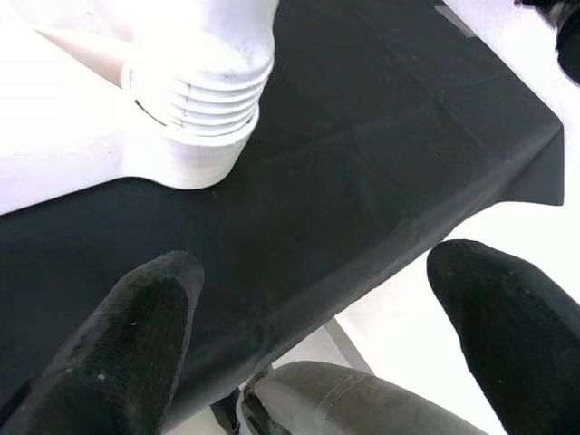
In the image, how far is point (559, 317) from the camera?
0.215 feet

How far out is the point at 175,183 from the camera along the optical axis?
0.22 metres

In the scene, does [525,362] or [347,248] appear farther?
[347,248]

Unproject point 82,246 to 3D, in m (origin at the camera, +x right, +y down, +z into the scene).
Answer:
(-0.107, 0.015, 0.188)

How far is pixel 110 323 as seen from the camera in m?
0.07

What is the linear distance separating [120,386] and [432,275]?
81 mm

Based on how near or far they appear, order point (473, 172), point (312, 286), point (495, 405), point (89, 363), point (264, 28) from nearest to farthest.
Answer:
1. point (89, 363)
2. point (495, 405)
3. point (264, 28)
4. point (312, 286)
5. point (473, 172)

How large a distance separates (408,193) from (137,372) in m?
0.27

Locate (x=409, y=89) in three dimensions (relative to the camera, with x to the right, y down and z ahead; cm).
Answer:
(12.1, -13.3, 38.4)

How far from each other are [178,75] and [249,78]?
30mm

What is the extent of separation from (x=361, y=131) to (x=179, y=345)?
10.47 inches

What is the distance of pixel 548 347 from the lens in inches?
2.52

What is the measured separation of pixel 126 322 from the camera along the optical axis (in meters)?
0.07

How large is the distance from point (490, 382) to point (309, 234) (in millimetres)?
168

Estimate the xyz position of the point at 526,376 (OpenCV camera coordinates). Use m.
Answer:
(0.043, 0.030, 0.068)

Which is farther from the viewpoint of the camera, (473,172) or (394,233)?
(473,172)

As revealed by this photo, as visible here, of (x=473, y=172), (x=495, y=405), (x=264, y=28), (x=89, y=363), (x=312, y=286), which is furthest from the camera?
(x=473, y=172)

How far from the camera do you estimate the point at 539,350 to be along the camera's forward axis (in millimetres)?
65

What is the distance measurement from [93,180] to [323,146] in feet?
0.52

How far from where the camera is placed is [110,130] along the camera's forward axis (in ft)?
0.59

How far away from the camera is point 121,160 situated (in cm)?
20.1

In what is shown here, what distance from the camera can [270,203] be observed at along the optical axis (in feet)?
0.79

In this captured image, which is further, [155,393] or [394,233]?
[394,233]
